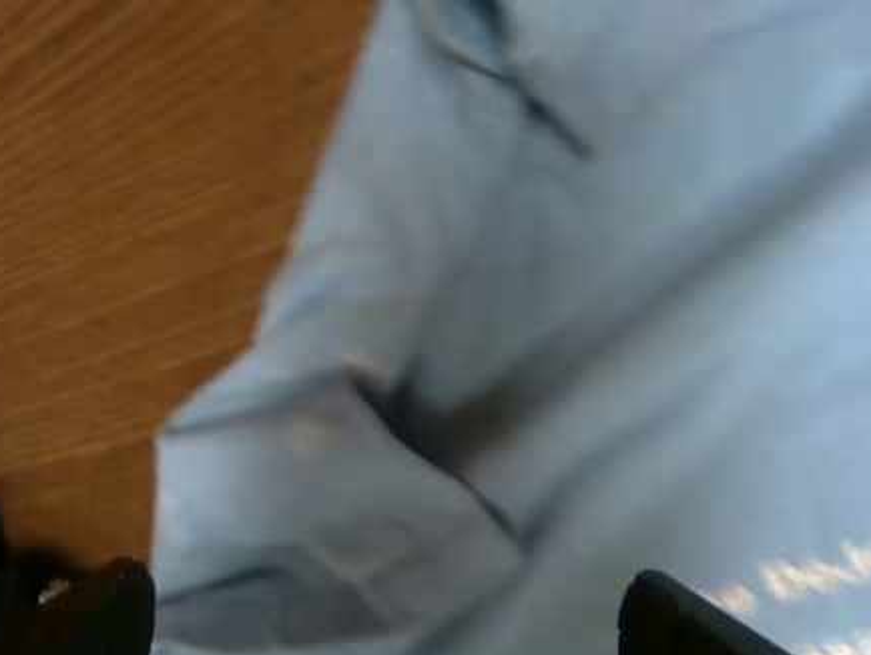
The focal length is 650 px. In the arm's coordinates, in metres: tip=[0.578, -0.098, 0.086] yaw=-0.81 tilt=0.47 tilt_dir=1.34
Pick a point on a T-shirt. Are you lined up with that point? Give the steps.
T-shirt: pixel (641, 348)
Going straight down, the gripper lands at: (473, 467)
Gap right in the picture ≈ 0.042 m
Gap up in the picture ≈ 0.034 m
Picture right, in the arm's axes = (cos(yaw), sin(yaw)) = (cos(-0.81), sin(-0.81)) = (0.689, -0.724)
Picture up, in the arm's axes = (-sin(yaw), cos(yaw)) = (0.724, 0.689)
Move = gap right × picture right + gap up × picture up = 0.042 × (0.689, -0.724) + 0.034 × (0.724, 0.689) = (0.054, -0.007) m
New position = tip + move = (0.578, -0.098) + (0.054, -0.007) = (0.632, -0.105) m
Distance to move = √(0.054² + (-0.007)²) = 0.054 m
Lined up (within 0.02 m)? 0.054 ≥ 0.02, so no
